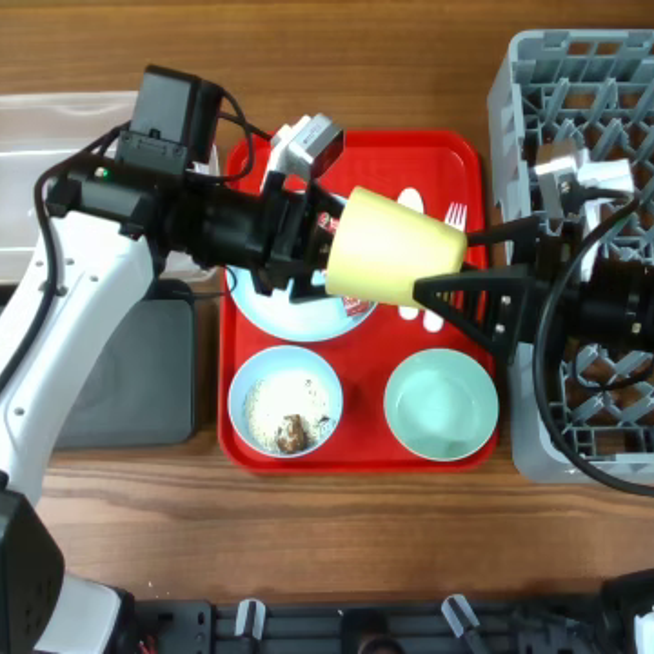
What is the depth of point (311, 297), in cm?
64.8
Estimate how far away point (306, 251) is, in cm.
56.6
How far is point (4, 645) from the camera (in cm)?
43.9
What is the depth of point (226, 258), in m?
0.611
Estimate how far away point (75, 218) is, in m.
0.510
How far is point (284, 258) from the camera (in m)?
0.561
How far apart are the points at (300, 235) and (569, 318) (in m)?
0.189
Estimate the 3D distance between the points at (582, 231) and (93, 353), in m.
0.332
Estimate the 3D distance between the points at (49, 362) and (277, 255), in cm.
17.2
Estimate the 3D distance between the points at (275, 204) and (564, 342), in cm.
22.9
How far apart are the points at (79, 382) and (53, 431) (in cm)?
3.5
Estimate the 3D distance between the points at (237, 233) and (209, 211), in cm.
2.5
